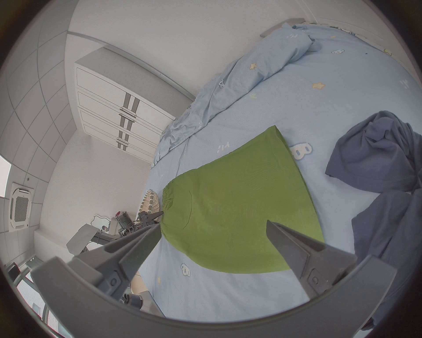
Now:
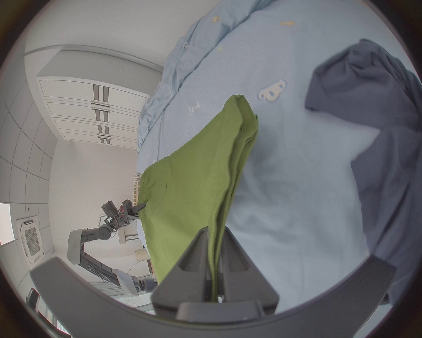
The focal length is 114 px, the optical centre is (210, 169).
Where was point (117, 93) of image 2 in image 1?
[146, 108]
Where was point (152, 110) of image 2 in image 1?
[177, 134]
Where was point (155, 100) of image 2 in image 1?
[182, 126]
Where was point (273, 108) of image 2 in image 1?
[298, 168]
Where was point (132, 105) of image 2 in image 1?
[157, 123]
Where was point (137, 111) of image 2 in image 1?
[160, 129]
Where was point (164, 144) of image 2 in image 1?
[185, 170]
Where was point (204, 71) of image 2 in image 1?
[236, 114]
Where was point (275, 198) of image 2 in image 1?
hidden
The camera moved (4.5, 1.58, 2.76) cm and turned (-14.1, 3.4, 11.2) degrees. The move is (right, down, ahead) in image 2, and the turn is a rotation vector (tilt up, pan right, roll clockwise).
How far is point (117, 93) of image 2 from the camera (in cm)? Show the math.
Match in image 1: (146, 108)
Lens distortion: too large to triangulate
Estimated depth ≈ 85.6 cm
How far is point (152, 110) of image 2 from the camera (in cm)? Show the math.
Match in image 1: (177, 134)
Lens distortion: too large to triangulate
Estimated depth ≈ 63.5 cm
